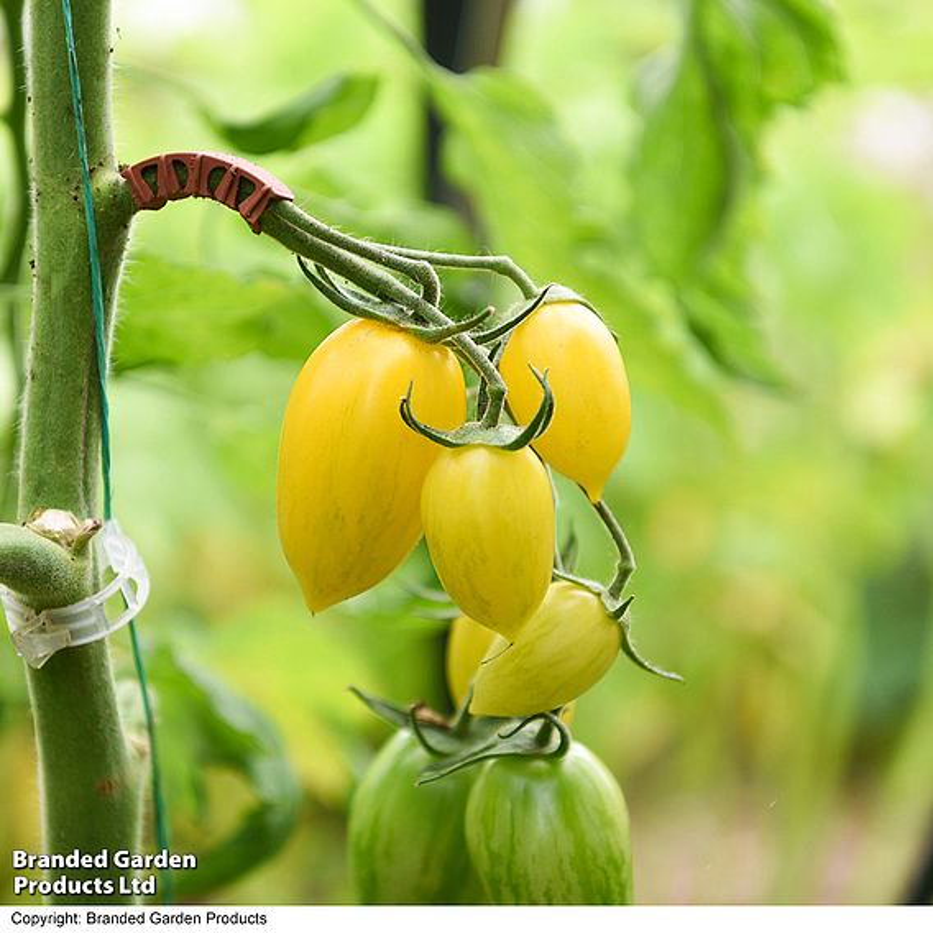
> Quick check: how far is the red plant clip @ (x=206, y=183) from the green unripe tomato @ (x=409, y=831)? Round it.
6 in
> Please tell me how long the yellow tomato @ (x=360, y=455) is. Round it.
2 in
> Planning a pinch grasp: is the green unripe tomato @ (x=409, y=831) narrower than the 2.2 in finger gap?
yes
